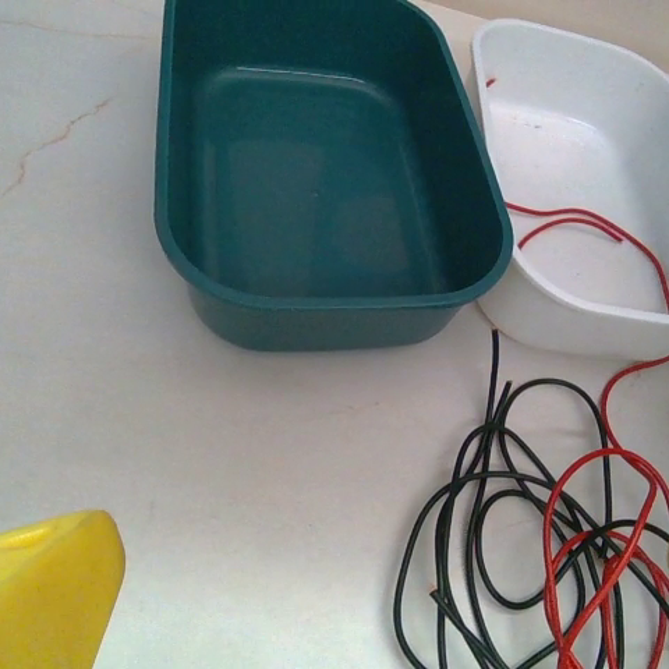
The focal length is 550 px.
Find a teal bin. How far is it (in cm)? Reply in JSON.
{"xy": [331, 212], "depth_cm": 33.1}
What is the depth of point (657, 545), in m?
0.280
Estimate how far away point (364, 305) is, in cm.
22.9
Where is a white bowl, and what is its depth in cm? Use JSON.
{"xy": [590, 128], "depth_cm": 43.9}
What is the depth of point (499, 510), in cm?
26.8
